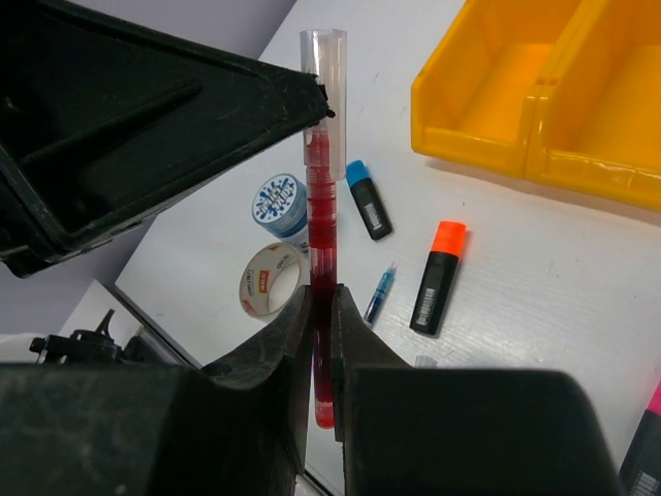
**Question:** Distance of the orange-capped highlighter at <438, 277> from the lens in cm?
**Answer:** 35.6 cm or so.

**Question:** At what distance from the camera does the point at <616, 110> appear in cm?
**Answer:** Depth: 34.8 cm.

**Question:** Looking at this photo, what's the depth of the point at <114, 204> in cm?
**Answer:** Somewhere near 11.0 cm.

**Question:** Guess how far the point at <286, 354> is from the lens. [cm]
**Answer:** Maybe 8.5 cm.

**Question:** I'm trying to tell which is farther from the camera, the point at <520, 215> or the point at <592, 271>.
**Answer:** Farther: the point at <520, 215>

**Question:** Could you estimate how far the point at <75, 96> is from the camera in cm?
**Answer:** Approximately 10.6 cm.

